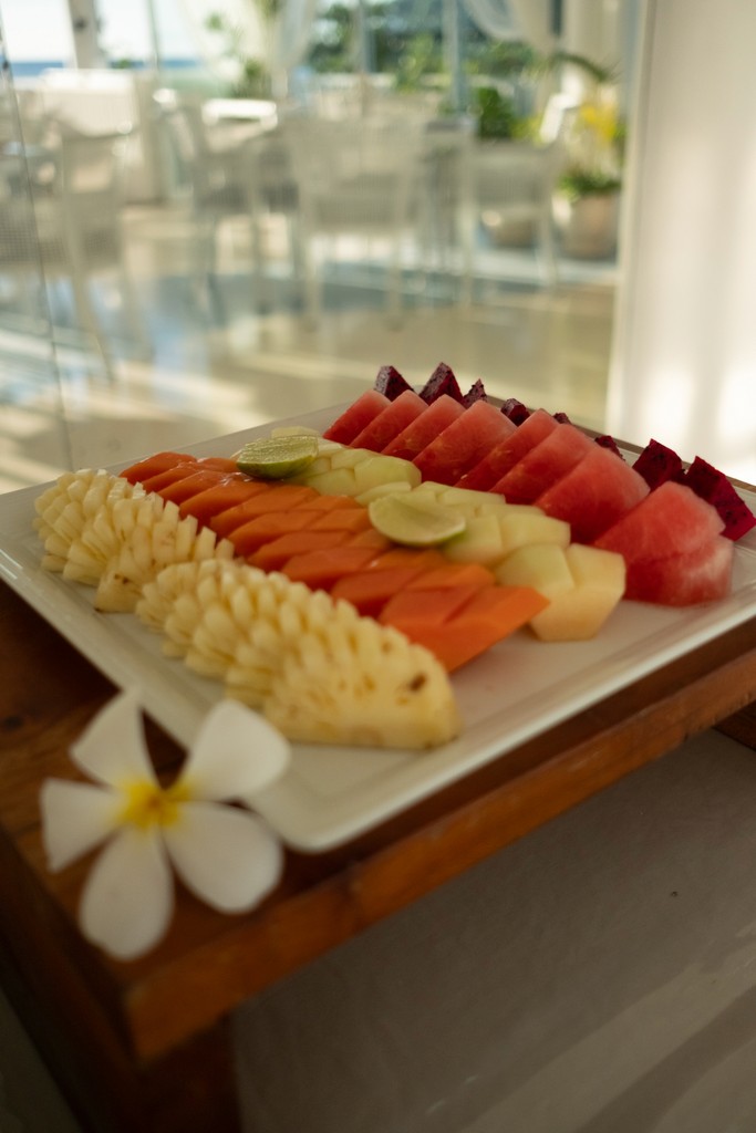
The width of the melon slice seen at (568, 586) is 44 millimeters.
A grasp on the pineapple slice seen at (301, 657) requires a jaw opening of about 45 millimeters.
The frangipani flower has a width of 70 millimeters.
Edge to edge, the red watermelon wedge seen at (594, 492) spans 44 millimeters.
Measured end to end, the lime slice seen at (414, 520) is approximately 37 millimeters.
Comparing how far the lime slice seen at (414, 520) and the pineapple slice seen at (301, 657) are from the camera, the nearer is the pineapple slice.
